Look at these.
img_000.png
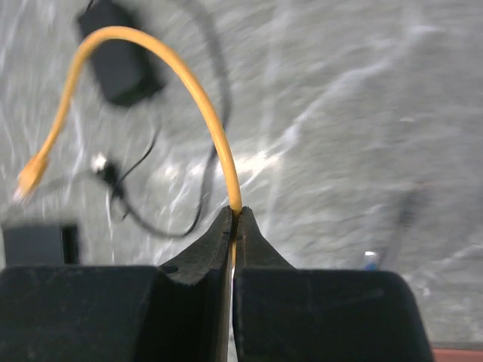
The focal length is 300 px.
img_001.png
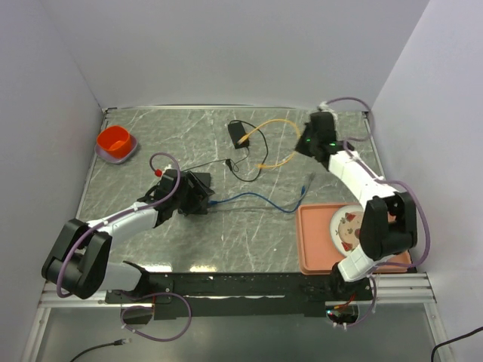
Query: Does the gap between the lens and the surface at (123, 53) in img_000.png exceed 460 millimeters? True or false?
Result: false
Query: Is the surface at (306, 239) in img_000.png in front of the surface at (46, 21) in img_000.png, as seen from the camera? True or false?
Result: true
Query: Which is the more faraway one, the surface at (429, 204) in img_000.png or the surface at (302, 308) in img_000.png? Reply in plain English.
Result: Out of the surface at (429, 204) in img_000.png and the surface at (302, 308) in img_000.png, the one further from the camera is the surface at (429, 204) in img_000.png.
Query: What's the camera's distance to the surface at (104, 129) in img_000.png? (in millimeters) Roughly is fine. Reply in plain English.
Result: The scene depth at the surface at (104, 129) in img_000.png is 359 millimeters.
